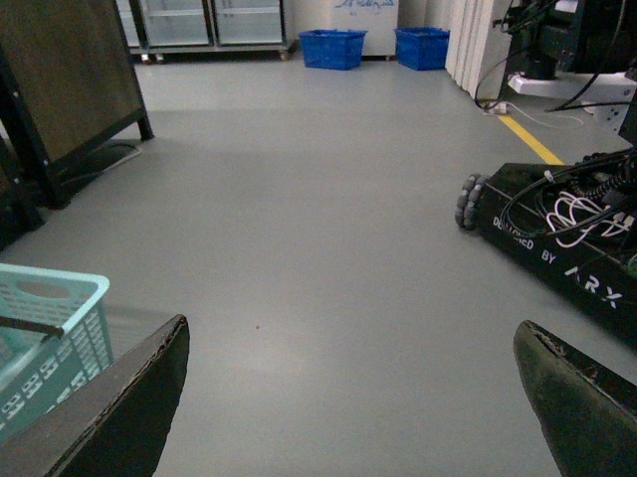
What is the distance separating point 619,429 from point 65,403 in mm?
97

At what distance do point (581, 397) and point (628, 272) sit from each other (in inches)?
31.22

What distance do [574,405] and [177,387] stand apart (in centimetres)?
8.5

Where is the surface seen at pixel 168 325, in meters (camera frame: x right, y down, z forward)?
(-0.035, 0.019, 0.092)

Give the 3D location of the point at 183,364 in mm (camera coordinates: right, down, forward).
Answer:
(-33, 29, 96)

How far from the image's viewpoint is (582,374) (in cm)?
7.7

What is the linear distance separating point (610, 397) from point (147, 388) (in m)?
0.09

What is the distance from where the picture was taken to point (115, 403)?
2.70 inches

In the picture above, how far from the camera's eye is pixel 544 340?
0.09 metres

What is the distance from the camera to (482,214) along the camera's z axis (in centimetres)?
100.8

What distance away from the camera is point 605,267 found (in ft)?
2.37

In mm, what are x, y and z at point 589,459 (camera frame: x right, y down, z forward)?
(52, 42, 76)

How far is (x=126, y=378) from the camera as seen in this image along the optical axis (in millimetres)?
74

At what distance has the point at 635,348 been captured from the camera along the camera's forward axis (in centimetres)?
71.6

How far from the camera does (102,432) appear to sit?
0.07 meters

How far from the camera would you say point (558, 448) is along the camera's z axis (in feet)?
0.27
